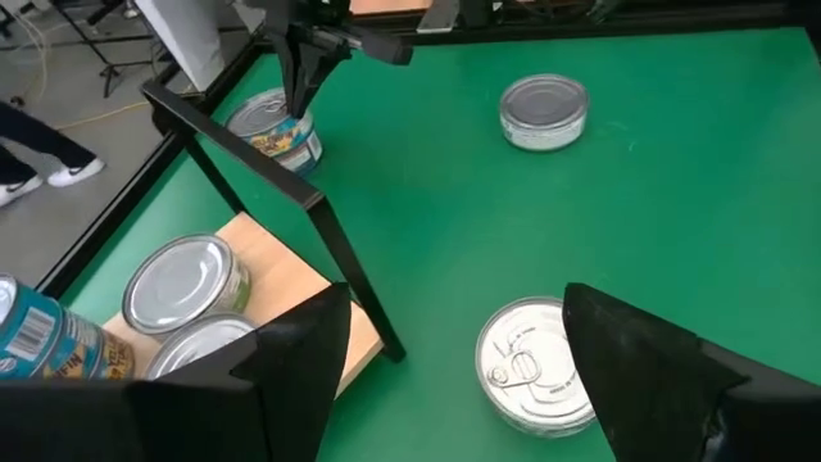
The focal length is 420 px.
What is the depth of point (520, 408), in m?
0.249
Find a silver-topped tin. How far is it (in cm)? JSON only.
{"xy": [526, 367], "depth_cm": 26.4}
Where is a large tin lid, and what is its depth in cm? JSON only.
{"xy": [177, 281], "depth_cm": 30.5}
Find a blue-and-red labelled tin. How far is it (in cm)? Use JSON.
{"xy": [55, 345], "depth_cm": 24.9}
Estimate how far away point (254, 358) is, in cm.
6.7
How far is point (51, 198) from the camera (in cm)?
216.0
